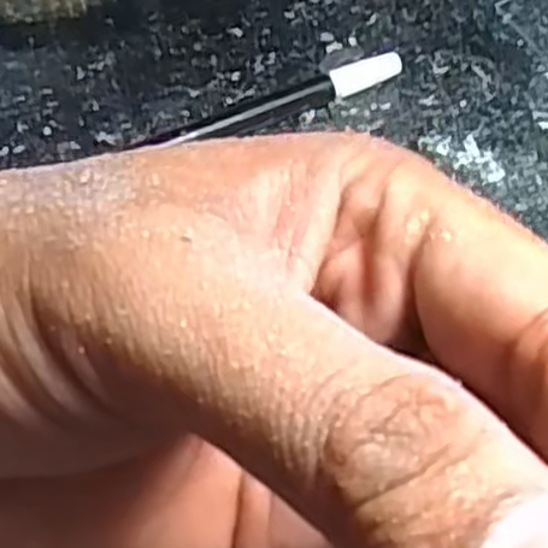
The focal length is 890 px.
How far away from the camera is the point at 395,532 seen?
3.44 inches

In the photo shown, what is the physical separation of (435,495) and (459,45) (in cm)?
24.3

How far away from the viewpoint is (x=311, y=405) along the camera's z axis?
0.092m

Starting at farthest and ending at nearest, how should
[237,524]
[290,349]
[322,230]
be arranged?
1. [237,524]
2. [322,230]
3. [290,349]

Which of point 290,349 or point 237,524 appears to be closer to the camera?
point 290,349

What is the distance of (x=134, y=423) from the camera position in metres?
0.107

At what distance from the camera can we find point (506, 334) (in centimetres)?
11.1

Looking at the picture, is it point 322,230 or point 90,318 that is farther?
point 322,230

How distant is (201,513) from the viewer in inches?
5.85

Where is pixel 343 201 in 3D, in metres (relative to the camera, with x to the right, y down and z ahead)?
(0.010, -0.010, 0.129)

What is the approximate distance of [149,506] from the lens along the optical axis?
0.146m

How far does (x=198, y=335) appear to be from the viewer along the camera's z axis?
9.7 centimetres

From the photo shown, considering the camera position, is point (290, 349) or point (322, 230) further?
point (322, 230)

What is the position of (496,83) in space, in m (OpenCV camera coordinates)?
(0.071, -0.061, 0.285)

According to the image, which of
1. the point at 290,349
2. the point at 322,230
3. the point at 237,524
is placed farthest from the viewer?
the point at 237,524

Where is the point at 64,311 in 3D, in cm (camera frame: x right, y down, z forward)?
(-2.4, 0.4, 10.4)

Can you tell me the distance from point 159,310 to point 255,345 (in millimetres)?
12

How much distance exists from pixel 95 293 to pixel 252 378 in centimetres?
2.1

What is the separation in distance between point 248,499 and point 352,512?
0.061 meters

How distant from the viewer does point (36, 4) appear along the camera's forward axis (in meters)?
0.342

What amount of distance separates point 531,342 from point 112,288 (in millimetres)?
51

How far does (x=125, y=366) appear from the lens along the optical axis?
102mm
